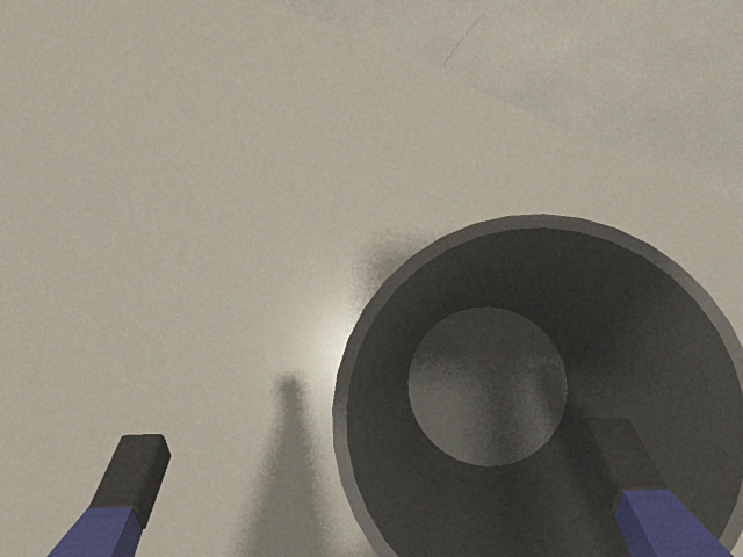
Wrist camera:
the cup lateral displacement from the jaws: Right: 52 millimetres
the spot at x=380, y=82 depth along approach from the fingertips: 142 millimetres
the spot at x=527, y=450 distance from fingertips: 99 millimetres
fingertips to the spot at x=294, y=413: 97 millimetres
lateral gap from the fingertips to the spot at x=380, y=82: Right: 5 millimetres
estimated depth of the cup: 182 millimetres
